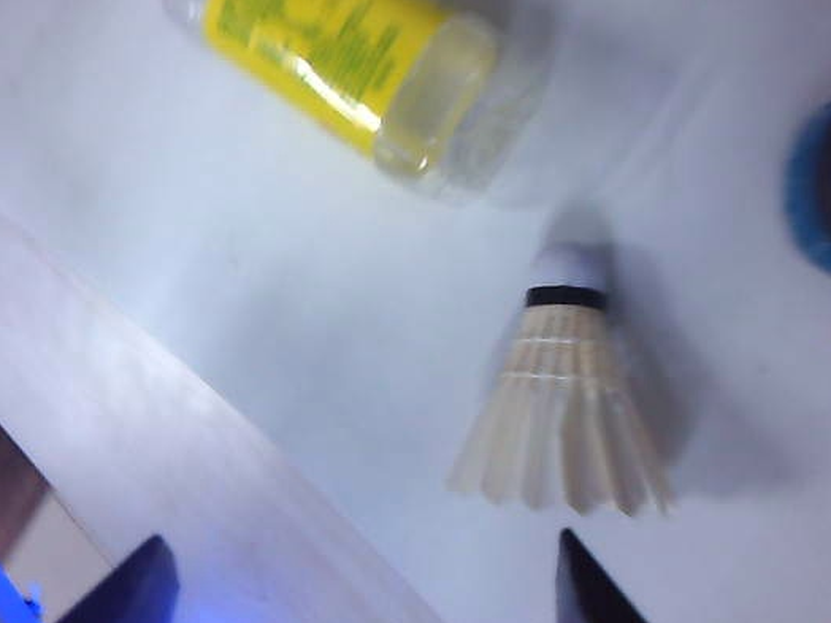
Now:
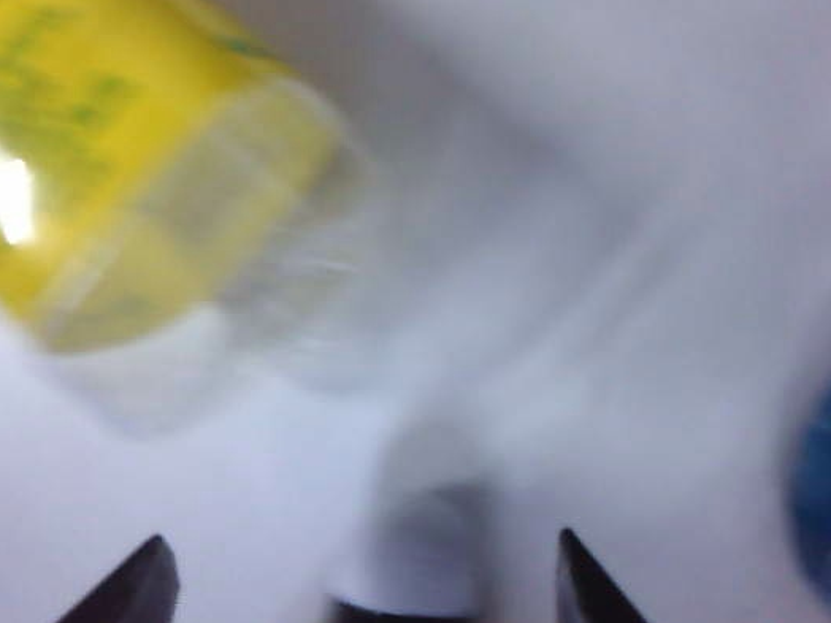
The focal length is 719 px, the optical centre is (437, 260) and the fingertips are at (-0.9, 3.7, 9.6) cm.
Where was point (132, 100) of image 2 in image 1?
[398, 34]
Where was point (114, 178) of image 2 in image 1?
[396, 69]
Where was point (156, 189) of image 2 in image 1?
[414, 72]
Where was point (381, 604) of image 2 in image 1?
[556, 282]
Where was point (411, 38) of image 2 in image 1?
[531, 1]
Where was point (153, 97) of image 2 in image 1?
[406, 29]
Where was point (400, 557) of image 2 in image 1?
[564, 259]
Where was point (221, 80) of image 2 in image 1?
[436, 19]
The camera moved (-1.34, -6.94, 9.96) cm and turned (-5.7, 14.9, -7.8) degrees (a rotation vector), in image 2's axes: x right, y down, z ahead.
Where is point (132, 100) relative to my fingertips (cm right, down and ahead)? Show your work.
In image 1: (398, 34)
Lens distortion: small
Corrected for the turn = (398, 34) rotated by (5.7, -14.9, 7.8) degrees = (238, -77)
Shift in y = -77 - 100 = -177 px
Pixels from centre = -77 - 260 = -337 px
Depth = (focal length · move down - pixels from centre · move ahead) / shift = (719 · (-6.94) - (-337) · 9.96) / (-177) = (-4989.86 - (-3356.52)) / (-177) = -1633.34 / (-177) = 9.2 cm
Right of the camera = (x - centre x) · depth / focal length = (132 - 437) · 9.2 / 719 = -3.9 cm
Down from the camera = (y - centre y) · depth / focal length = (100 - 260) · 9.2 / 719 = -2.0 cm
Offset = (right, down, depth) - fingertips = (-3.9, -2.0, 9.2) - (-0.9, 3.7, 9.6) = (-3.0, -5.7, -0.4) cm
Is that point where the fingertips would close? no
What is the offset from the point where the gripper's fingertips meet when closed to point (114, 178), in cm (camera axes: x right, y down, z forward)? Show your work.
In image 1: (396, 69)
Lens distortion: small
Corrected for the turn = (396, 69) rotated by (5.7, -14.9, 7.8) degrees = (231, -39)
Shift in y = -39 - 178 = -217 px
Pixels from centre = -39 - 260 = -299 px
Depth = (focal length · move down - pixels from centre · move ahead) / shift = (719 · (-6.94) - (-299) · 9.96) / (-217) = (-4989.86 - (-2978.04)) / (-217) = -2011.82 / (-217) = 9.3 cm
Right of the camera = (x - centre x) · depth / focal length = (114 - 437) · 9.3 / 719 = -4.2 cm
Down from the camera = (y - centre y) · depth / focal length = (178 - 260) · 9.3 / 719 = -1.1 cm
Offset = (right, down, depth) - fingertips = (-4.2, -1.1, 9.3) - (-0.9, 3.7, 9.6) = (-3.3, -4.8, -0.3) cm
Is that point where the fingertips would close? no
